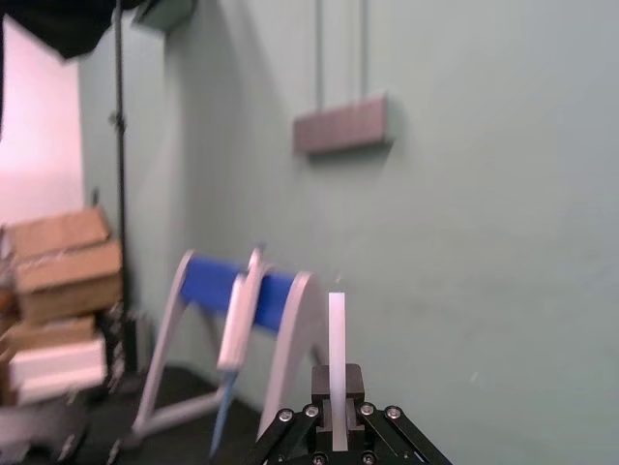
Measured from the camera, pixel (x=161, y=422) is 0.6 m away.
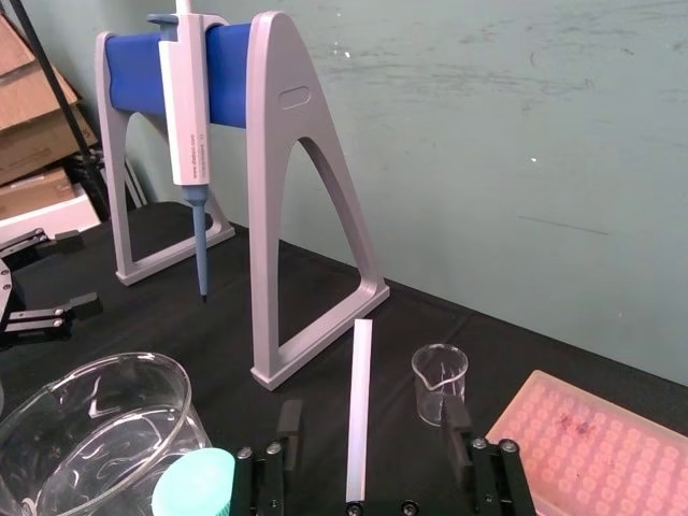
Measured from the camera, pixel (x=509, y=368) is 0.4 m away.
